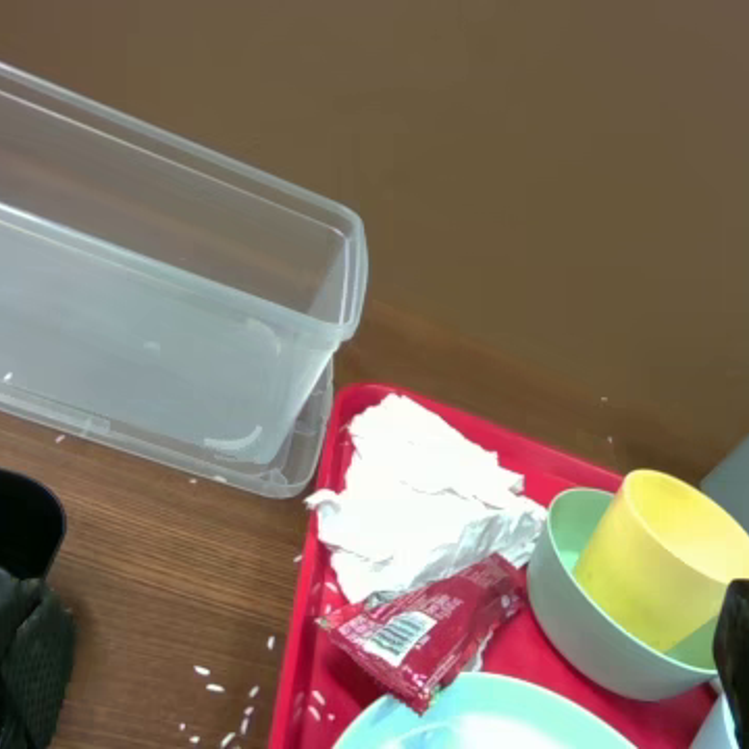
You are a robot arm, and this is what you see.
How far is the small red snack wrapper at (415, 637) from my fingertips?
Roughly 20.2 cm

What side-to-side motion aligns the claw with the red tray at (306, 668)?
Left by 3.4 cm

How far does the TCP still need to travel forward to reach the level of the red tray at (306, 668)?
Roughly 12.1 cm

The light blue plate at (492, 710), left or right of the fingertips, and how much?
Right by 4.2 cm

the depth at the light blue plate at (492, 710)?
Roughly 28.7 cm

